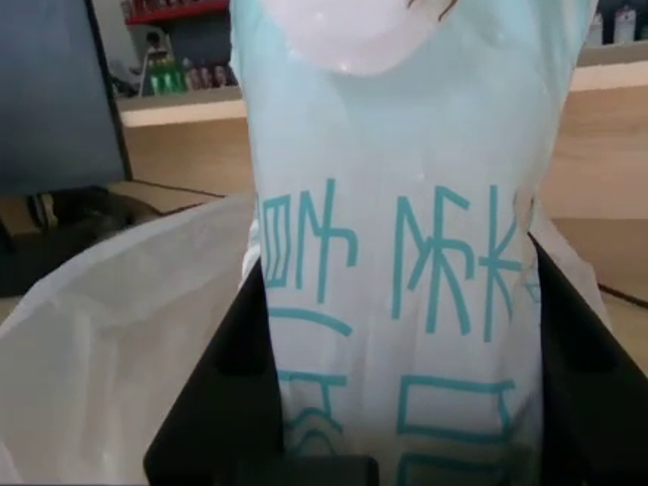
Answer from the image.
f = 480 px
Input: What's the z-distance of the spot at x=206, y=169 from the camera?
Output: 26.3 in
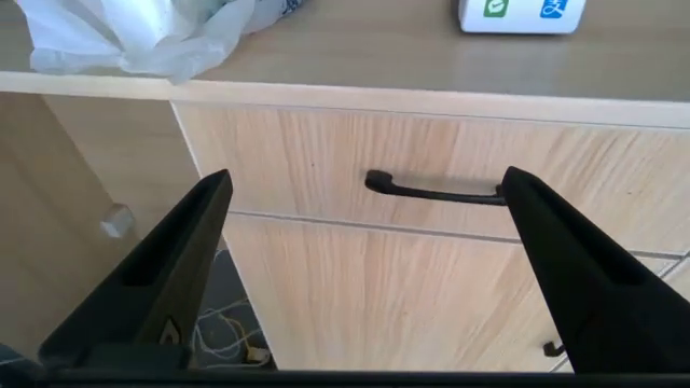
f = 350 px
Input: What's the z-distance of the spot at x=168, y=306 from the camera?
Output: 3.0 in
